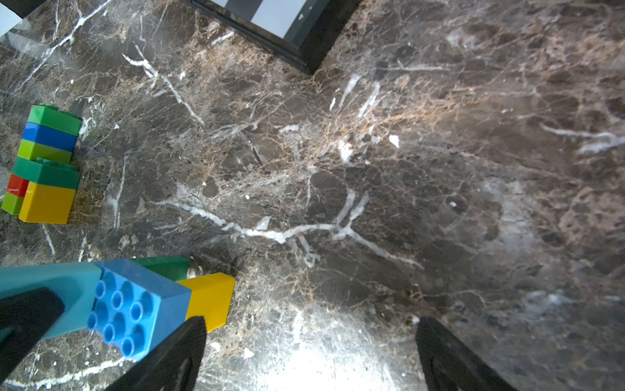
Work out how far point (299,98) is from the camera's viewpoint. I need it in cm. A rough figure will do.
16 cm.

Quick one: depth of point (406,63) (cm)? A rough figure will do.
14 cm.

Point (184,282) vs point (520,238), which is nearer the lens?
Point (520,238).

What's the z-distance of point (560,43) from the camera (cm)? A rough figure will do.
11 cm.

